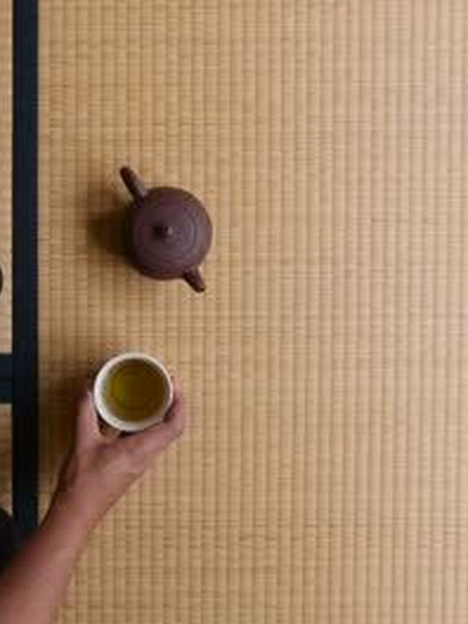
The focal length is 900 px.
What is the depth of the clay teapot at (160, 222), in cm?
104.4
